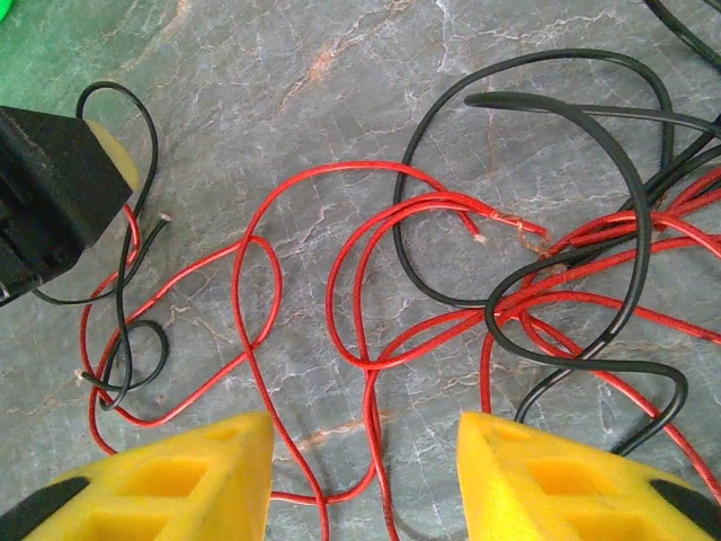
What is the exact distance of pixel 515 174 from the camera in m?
0.17

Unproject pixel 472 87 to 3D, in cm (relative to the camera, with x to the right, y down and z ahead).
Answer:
(4.5, -7.5, 18.3)

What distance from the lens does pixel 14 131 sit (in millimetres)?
162

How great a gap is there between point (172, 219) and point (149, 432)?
120 millimetres

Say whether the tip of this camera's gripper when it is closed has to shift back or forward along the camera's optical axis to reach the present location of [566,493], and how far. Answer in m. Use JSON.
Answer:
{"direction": "back", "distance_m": 0.022}

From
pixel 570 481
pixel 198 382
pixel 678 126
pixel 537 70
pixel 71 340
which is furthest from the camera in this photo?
pixel 71 340

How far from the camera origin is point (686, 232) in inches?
5.40

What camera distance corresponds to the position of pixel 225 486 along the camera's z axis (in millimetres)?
64

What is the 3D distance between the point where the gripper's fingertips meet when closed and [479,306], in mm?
94

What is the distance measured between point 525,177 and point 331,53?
112 millimetres

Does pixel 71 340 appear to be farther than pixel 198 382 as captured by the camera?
Yes

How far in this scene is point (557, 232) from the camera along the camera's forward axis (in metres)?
0.17

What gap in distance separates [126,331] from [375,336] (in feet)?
0.48

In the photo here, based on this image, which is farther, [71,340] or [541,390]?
[71,340]

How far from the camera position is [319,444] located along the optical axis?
200 mm

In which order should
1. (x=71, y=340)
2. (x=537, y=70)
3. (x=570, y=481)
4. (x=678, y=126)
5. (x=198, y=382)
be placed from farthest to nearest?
1. (x=71, y=340)
2. (x=198, y=382)
3. (x=537, y=70)
4. (x=678, y=126)
5. (x=570, y=481)

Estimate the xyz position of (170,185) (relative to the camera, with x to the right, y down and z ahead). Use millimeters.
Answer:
(-112, -47, 252)

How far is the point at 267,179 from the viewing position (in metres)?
0.22

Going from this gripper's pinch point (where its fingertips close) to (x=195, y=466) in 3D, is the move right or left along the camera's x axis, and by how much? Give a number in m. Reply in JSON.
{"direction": "left", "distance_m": 0.027}

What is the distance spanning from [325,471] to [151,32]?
27.2 cm

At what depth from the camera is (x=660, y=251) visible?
150 mm

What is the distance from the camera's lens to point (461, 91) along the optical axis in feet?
0.60

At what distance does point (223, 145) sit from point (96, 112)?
0.12 metres

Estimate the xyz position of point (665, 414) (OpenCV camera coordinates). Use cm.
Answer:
(9.7, 4.8, 14.1)

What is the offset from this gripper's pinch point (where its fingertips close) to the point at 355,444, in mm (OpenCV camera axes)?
(-5, 43, 99)

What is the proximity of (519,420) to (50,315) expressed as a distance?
296mm

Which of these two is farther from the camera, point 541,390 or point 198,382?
point 198,382
